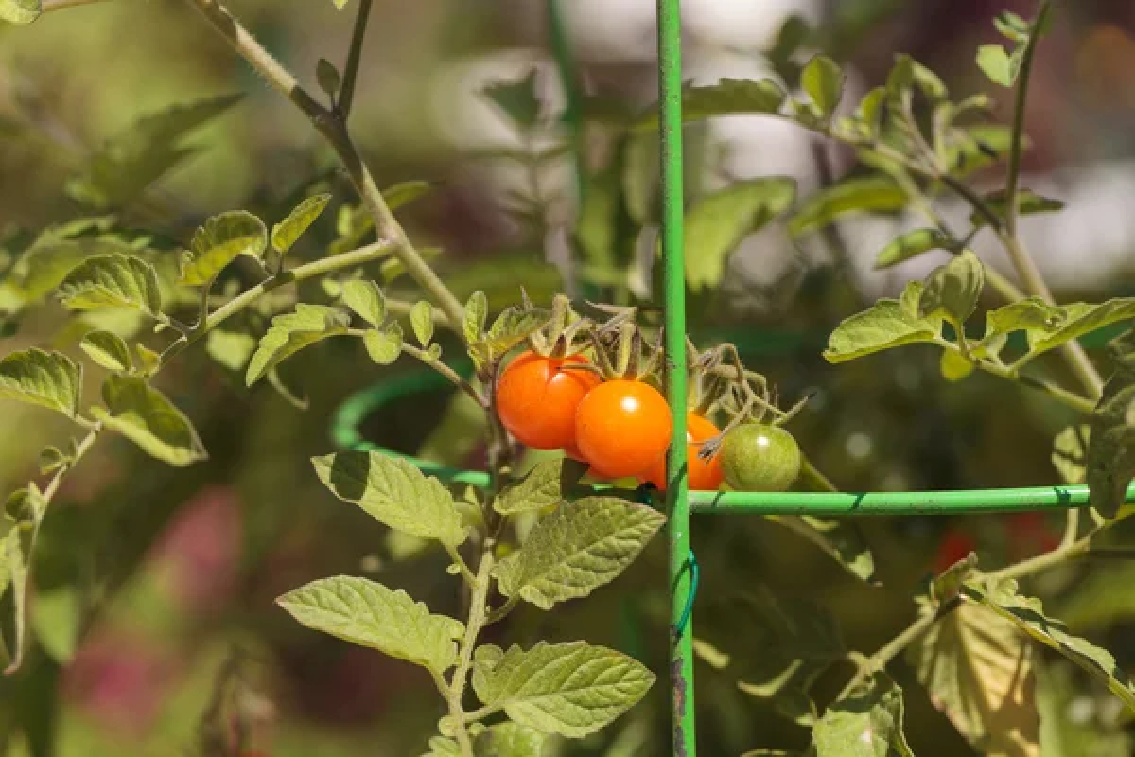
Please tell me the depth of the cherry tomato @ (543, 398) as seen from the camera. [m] About 0.492 metres.
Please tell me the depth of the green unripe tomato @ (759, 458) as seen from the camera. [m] About 0.489 metres.
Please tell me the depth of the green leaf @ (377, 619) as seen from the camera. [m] About 0.459 metres.
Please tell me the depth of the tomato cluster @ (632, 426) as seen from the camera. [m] About 0.471 metres.
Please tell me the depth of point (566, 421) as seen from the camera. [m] About 0.496 metres.
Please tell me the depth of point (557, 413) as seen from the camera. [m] About 0.493 metres.
